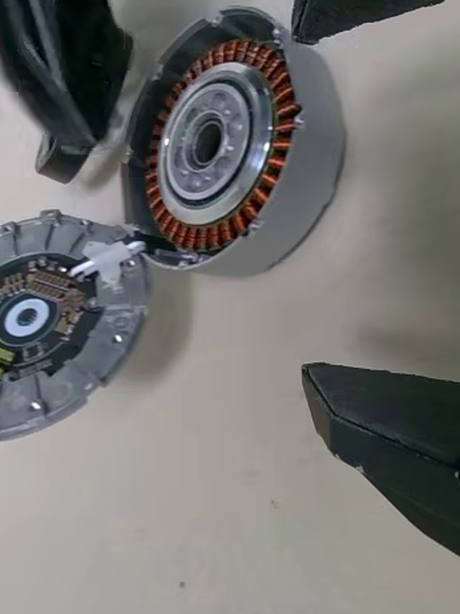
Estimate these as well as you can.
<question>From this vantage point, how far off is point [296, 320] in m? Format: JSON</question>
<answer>{"answer_m": 0.165}</answer>
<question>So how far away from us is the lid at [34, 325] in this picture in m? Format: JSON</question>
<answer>{"answer_m": 0.173}</answer>
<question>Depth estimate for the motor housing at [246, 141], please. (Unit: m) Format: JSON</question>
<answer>{"answer_m": 0.154}</answer>
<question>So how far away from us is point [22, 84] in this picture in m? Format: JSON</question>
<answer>{"answer_m": 0.156}</answer>
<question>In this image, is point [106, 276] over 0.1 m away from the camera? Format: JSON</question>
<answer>{"answer": true}</answer>
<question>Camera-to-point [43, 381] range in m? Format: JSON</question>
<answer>{"answer_m": 0.158}</answer>
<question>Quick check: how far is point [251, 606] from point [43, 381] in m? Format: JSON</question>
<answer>{"answer_m": 0.093}</answer>
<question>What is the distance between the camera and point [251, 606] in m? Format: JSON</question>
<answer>{"answer_m": 0.167}</answer>
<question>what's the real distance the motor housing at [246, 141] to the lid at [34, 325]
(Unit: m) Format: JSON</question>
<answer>{"answer_m": 0.090}</answer>
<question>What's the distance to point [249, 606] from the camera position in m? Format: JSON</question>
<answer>{"answer_m": 0.167}</answer>
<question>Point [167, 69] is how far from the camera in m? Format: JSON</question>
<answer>{"answer_m": 0.182}</answer>
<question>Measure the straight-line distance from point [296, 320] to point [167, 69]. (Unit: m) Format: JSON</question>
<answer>{"answer_m": 0.100}</answer>
